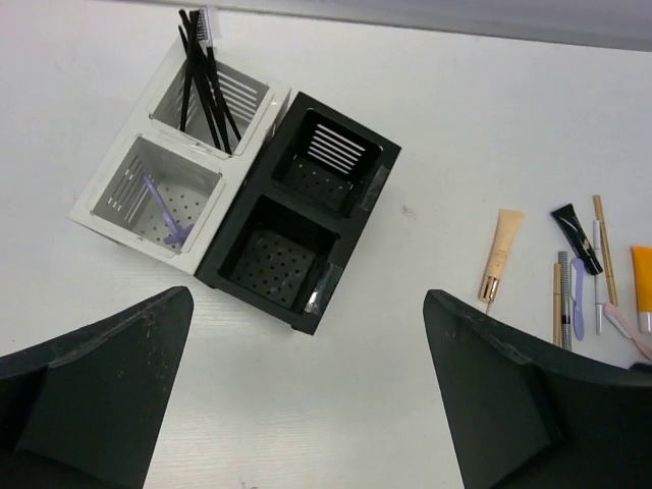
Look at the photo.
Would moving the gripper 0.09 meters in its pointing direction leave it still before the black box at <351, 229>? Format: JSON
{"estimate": true}

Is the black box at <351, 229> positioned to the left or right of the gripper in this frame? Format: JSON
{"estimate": "right"}

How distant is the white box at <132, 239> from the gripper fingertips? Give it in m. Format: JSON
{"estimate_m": 0.213}

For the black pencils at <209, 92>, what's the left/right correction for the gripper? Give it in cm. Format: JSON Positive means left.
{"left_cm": 9.8}

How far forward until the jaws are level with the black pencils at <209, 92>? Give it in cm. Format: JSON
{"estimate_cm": 25.4}

